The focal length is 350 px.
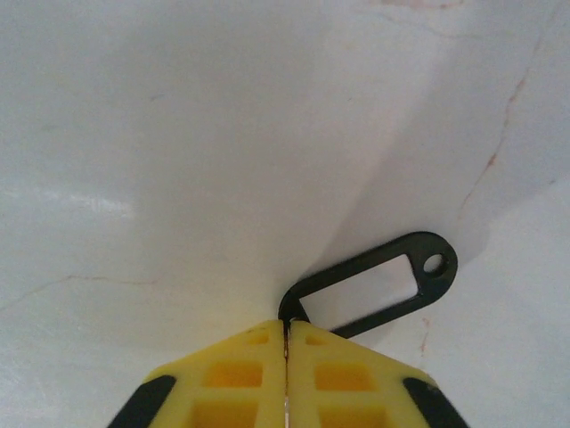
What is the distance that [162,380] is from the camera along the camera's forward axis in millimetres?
63

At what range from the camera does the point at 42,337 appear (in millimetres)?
87

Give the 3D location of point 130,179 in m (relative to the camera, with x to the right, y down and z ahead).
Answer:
(-0.032, -0.007, 0.073)

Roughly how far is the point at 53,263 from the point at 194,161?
0.041 metres

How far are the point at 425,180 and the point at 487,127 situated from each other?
0.017 m

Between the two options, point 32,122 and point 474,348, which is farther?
point 474,348

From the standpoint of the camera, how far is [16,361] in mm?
89

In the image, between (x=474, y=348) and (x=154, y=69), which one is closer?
(x=154, y=69)

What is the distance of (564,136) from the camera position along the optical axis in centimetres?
8.0

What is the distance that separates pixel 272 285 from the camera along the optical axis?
3.47 inches

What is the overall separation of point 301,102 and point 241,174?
19mm

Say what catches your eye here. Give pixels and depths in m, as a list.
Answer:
- keys [367,290]: 0.092 m

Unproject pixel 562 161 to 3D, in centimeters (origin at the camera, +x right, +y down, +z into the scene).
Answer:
(6.7, -1.2, 8.3)

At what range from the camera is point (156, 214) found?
0.077m

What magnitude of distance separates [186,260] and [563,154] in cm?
9.3

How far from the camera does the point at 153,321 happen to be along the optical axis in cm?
8.9

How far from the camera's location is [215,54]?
0.213 feet
